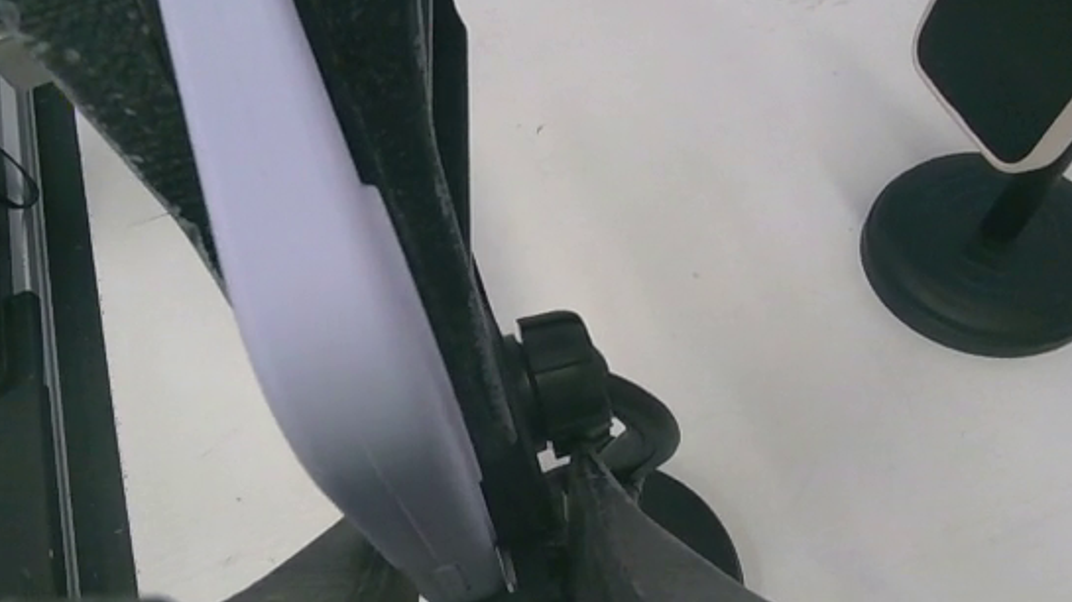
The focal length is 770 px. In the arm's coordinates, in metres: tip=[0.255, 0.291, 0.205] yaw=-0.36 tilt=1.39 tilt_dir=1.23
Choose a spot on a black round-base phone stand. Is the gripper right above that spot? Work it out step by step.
Black round-base phone stand: pixel (994, 262)
Going straight down, the gripper lands at: (502, 470)
Gap right in the image ~ 0.206 m
Gap up in the image ~ 0.163 m
Image right, in the arm's axes = (cos(yaw), sin(yaw)) = (cos(-0.36), sin(-0.36)) = (0.936, -0.352)
Image up, in the arm's axes = (-sin(yaw), cos(yaw)) = (0.352, 0.936)
Move = gap right * image right + gap up * image up = 0.206 * (0.936, -0.352) + 0.163 * (0.352, 0.936) = (0.250, 0.080) m
Goal = tip + move = (0.255, 0.291) + (0.250, 0.080) = (0.505, 0.371) m
Length of the move = sqrt(0.250**2 + 0.080**2) = 0.262 m
Lined up (within 0.02 m)? 0.262 >= 0.02, so no
